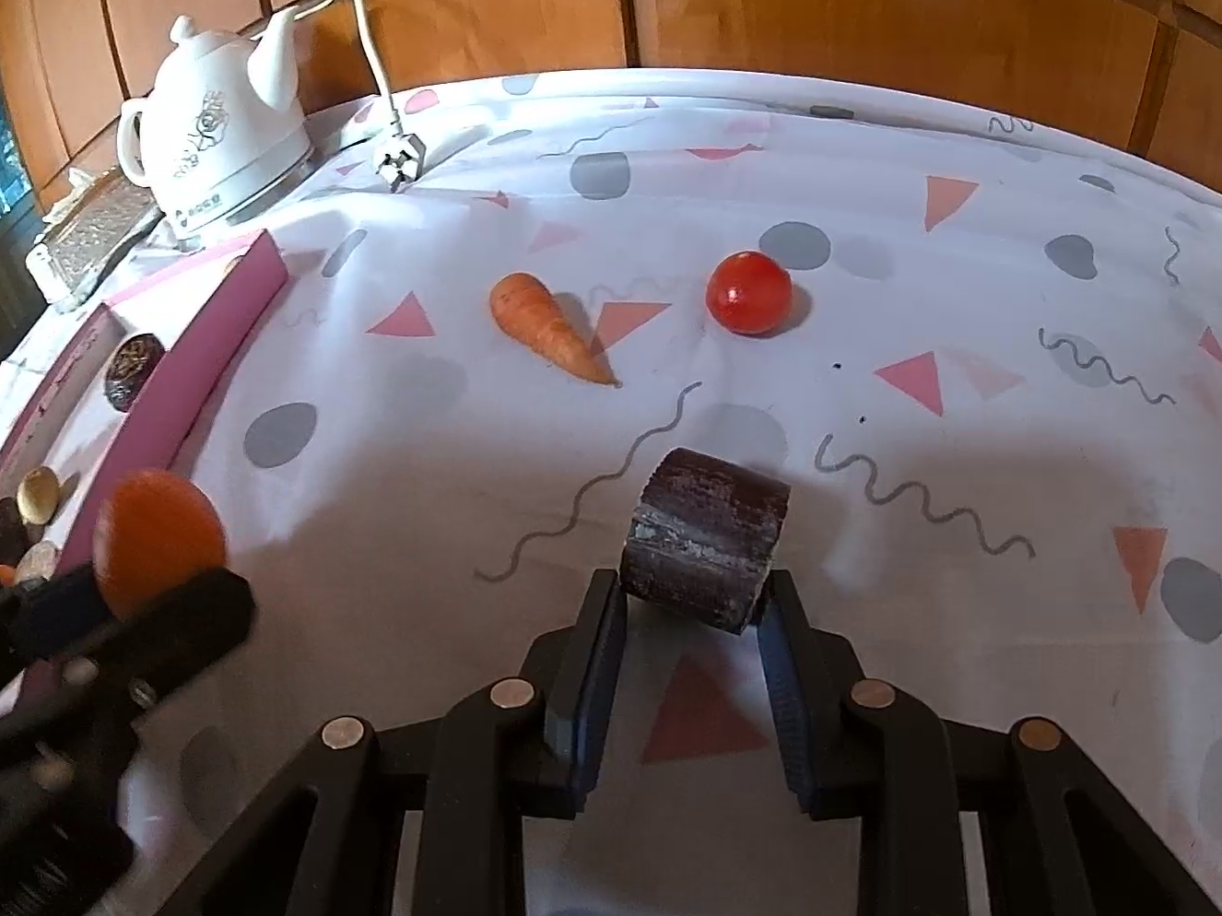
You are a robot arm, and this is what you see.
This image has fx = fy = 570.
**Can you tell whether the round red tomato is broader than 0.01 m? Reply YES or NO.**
YES

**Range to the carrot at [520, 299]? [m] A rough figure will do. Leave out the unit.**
0.18

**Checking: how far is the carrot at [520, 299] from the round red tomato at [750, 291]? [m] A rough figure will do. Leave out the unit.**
0.08

